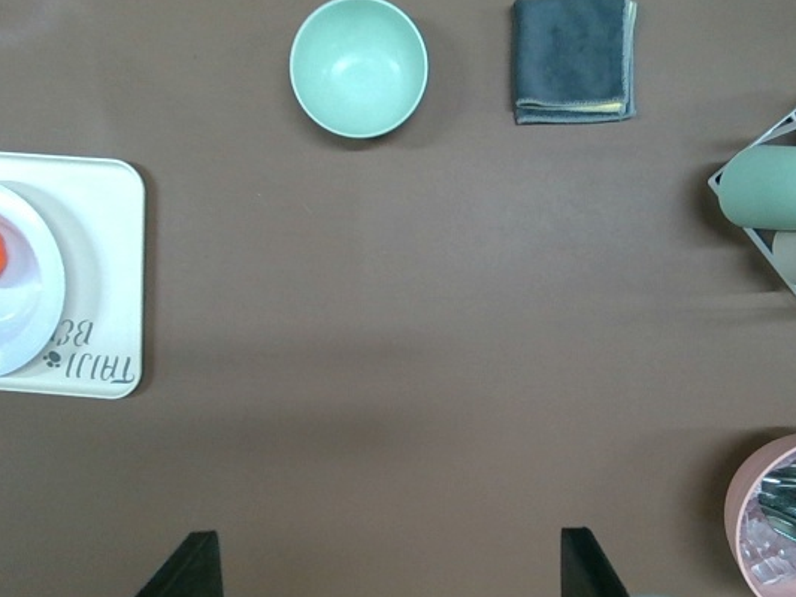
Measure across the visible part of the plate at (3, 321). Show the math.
Actual size ~ 20.7 cm
Edge pixels: (7, 188), (7, 373)
Apparent size = 373 - 188 = 185 px
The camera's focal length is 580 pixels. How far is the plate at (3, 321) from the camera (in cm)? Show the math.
Distance = focal length * actual size / apparent size = 580 * 20.7 / 185 = 64.9 cm
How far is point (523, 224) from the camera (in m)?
0.621
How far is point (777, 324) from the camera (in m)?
0.622
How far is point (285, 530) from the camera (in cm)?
66.8
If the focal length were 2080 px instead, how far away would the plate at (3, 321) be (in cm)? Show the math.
Distance = focal length * actual size / apparent size = 2080 * 20.7 / 185 = 232.7 cm
